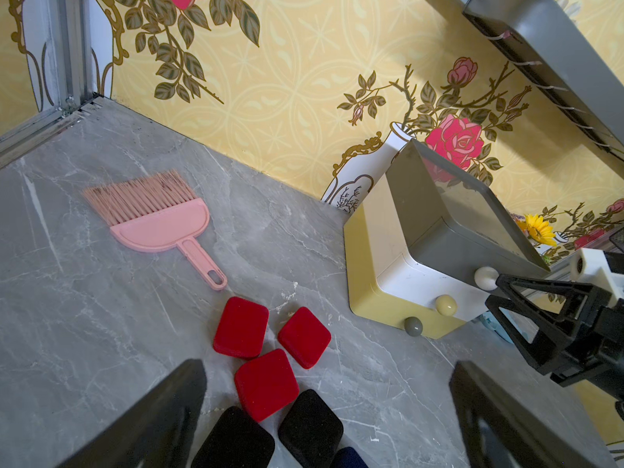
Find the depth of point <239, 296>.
35.5 cm.

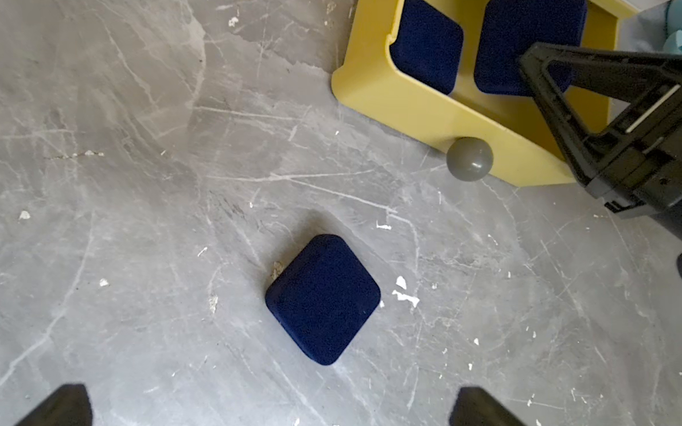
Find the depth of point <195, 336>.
21.1 cm.

